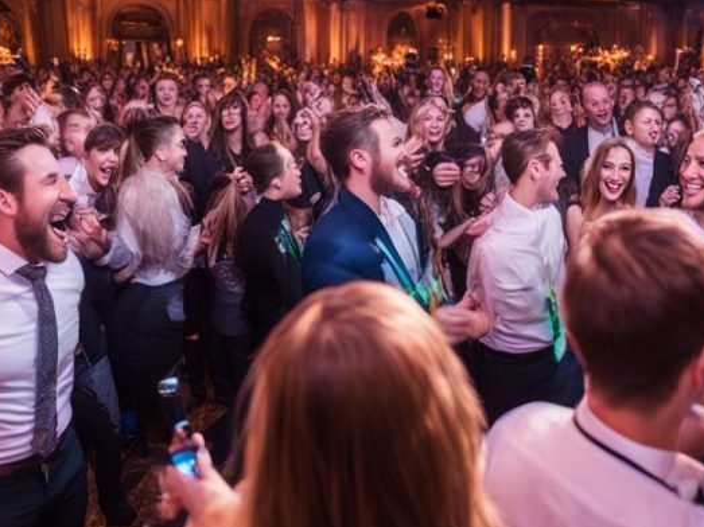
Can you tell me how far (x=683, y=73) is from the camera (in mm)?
17478

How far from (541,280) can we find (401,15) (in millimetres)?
25071

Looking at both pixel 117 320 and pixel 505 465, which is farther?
pixel 117 320

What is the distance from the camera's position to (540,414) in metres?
1.22

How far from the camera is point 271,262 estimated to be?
329cm

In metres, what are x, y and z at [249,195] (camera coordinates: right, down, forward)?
(-0.75, -0.51, 4.33)

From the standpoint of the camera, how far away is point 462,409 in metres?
0.93

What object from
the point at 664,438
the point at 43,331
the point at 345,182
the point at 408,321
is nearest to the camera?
the point at 408,321

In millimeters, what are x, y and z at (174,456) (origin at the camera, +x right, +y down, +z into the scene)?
(-358, 388, 1243)

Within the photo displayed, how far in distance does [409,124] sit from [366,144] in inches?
104

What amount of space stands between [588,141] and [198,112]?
3550mm

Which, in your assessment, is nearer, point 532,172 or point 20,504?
point 20,504

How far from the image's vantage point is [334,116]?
8.91 ft

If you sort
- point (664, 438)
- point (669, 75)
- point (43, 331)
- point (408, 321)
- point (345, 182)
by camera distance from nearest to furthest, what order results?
1. point (408, 321)
2. point (664, 438)
3. point (43, 331)
4. point (345, 182)
5. point (669, 75)

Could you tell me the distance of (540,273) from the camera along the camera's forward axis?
272cm

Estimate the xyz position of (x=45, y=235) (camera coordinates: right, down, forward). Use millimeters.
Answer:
(-1005, -97, 1972)

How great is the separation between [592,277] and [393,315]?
47 centimetres

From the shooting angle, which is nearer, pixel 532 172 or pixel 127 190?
pixel 532 172

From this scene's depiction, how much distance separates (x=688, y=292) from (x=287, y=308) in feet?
8.01

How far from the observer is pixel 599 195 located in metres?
3.36

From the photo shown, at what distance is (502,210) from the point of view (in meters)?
2.83

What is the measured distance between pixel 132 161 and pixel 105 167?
0.35 m

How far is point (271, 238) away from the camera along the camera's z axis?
328 centimetres
